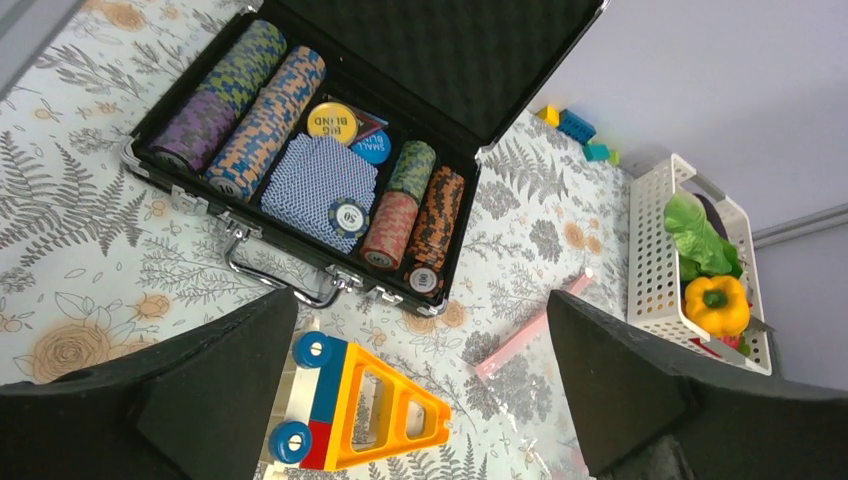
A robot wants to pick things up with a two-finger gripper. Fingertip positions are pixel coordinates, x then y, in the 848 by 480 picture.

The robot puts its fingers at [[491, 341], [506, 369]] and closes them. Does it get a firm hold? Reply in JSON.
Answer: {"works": true}

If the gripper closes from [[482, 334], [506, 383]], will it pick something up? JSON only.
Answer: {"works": true}

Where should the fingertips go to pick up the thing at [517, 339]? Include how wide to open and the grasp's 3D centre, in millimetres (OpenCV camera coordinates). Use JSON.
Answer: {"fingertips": [[503, 329], [520, 360]], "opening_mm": 40, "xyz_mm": [96, 112, 483]}

